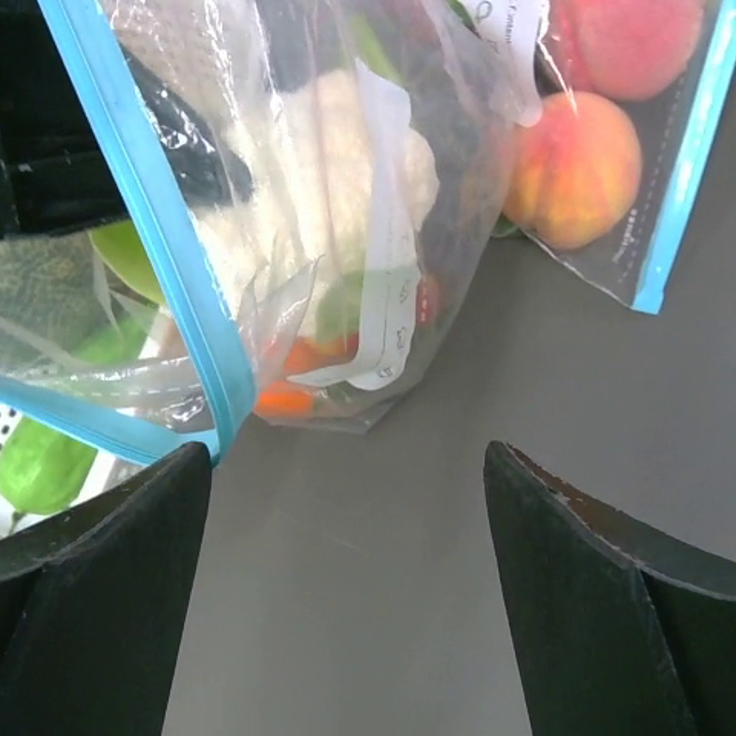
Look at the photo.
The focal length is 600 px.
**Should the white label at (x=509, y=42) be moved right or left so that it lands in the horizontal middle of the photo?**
left

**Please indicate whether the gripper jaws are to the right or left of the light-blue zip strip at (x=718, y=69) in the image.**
left

